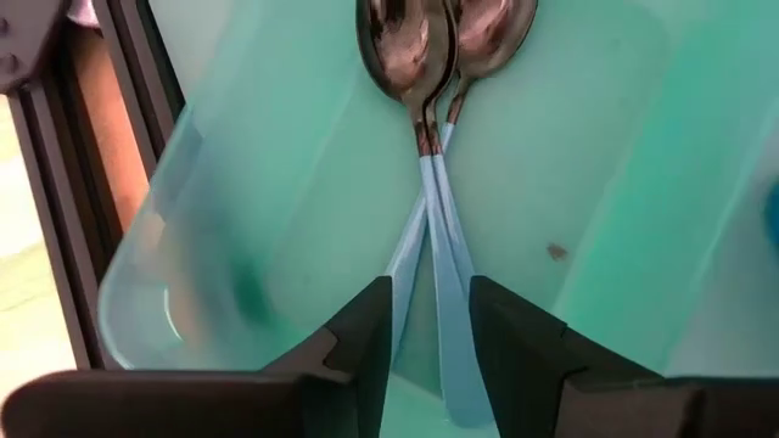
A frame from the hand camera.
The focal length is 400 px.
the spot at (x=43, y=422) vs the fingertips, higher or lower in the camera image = lower
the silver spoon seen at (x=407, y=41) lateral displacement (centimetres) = 0.5 left
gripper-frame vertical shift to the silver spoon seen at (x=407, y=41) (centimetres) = 6.9 up
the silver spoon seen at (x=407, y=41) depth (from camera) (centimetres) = 15.3
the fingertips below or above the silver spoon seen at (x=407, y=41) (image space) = below
